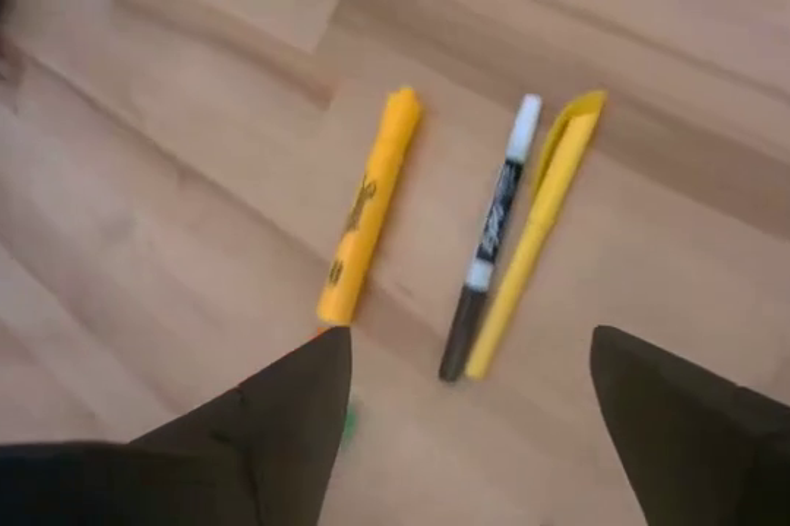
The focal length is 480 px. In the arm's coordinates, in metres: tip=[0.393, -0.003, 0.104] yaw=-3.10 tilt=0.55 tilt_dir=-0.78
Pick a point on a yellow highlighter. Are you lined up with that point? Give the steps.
Yellow highlighter: at (575, 123)
Going straight down, the gripper lands at: (552, 315)
Gap right in the image ~ 0.012 m
Gap up in the image ~ 0.084 m
Image right, in the arm's axes = (cos(yaw), sin(yaw)) = (cos(-3.10), sin(-3.10)) = (-0.999, -0.042)
Image up, in the arm's axes = (-sin(yaw), cos(yaw)) = (0.042, -0.999)
Move = gap right * image right + gap up * image up = 0.012 * (-0.999, -0.042) + 0.084 * (0.042, -0.999) = (-0.008, -0.084) m
Goal = tip + move = (0.393, -0.003) + (-0.008, -0.084) = (0.385, -0.087) m
Length of the move = sqrt((-0.008)**2 + (-0.084)**2) = 0.084 m
Lined up (within 0.02 m)? 0.084 >= 0.02, so no
